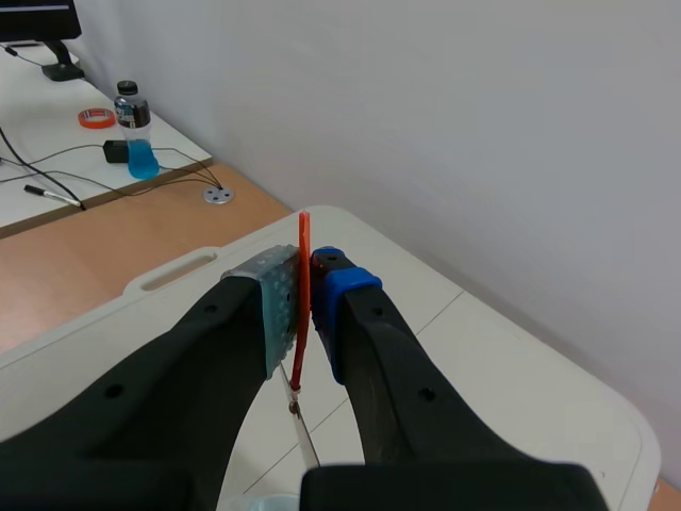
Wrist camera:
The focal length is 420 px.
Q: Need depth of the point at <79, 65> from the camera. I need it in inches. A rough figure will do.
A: 55 inches.
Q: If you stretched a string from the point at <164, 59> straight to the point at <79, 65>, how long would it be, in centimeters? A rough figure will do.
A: 56 centimeters.
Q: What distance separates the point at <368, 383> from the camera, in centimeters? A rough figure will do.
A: 8 centimeters.
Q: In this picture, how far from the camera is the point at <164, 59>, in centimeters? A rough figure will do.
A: 108 centimeters.
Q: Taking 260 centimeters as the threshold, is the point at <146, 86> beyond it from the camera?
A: No.
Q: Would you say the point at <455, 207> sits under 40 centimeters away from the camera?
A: No.
